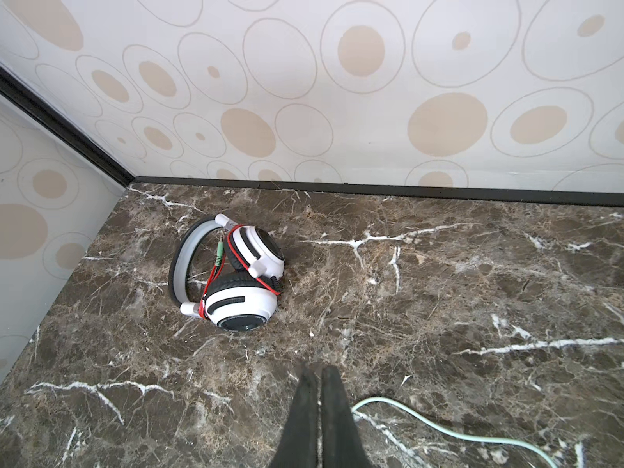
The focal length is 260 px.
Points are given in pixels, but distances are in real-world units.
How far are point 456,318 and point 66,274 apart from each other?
82.2 centimetres

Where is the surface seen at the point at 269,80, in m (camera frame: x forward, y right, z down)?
(0.385, -0.062, -0.211)

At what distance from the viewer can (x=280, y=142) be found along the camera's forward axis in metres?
0.486

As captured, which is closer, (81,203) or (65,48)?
(65,48)

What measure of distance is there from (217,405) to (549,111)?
568 mm

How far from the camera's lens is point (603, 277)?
317mm

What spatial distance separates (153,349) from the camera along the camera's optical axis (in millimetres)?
451

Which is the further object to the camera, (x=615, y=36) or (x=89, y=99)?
(x=89, y=99)

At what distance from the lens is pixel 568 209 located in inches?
14.34

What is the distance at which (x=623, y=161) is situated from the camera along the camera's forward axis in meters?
0.337

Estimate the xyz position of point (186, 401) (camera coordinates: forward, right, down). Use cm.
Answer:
(39.5, -18.3, 23.0)

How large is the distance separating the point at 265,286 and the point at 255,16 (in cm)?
31.5

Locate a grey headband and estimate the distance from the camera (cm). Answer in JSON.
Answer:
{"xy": [242, 309], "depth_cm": 34.5}

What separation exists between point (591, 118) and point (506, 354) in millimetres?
288

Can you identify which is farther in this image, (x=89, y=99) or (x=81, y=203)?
(x=81, y=203)

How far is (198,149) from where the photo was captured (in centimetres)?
56.5

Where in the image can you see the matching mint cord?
(454, 434)

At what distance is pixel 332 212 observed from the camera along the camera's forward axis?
0.474 metres

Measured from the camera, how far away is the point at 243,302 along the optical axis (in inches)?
13.61
